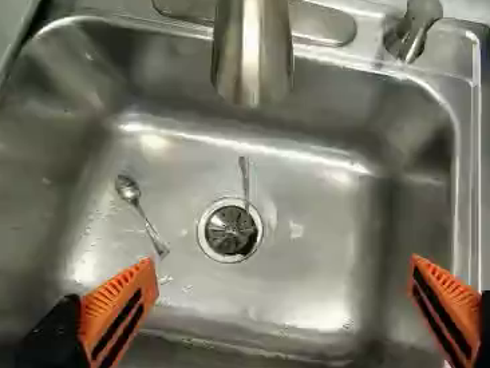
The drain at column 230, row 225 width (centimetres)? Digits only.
11.0

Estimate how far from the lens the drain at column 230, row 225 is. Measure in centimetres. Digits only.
55.4

